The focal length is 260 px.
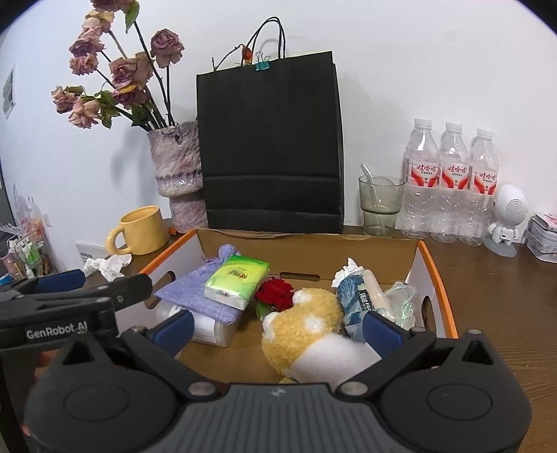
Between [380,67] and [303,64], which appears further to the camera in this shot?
[380,67]

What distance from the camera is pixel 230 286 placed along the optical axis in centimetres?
25.3

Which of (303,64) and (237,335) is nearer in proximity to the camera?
(237,335)

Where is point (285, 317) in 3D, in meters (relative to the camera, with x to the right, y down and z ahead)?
(0.005, 0.057, 0.218)

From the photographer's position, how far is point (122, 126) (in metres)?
0.601

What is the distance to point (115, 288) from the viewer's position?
0.426 ft

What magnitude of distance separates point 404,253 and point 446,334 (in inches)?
6.06

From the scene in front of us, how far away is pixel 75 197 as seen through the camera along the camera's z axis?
84.6cm

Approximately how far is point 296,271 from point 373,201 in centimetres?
18.8

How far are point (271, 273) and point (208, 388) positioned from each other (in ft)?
1.067

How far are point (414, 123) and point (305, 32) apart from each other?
0.270 m

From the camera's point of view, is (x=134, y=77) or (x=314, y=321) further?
(x=134, y=77)

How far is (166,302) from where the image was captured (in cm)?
26.5

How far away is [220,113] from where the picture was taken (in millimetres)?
393

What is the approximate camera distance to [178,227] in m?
0.548

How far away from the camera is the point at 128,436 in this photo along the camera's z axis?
0.035 m

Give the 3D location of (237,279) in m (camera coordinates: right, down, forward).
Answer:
(-0.043, 0.029, 0.261)
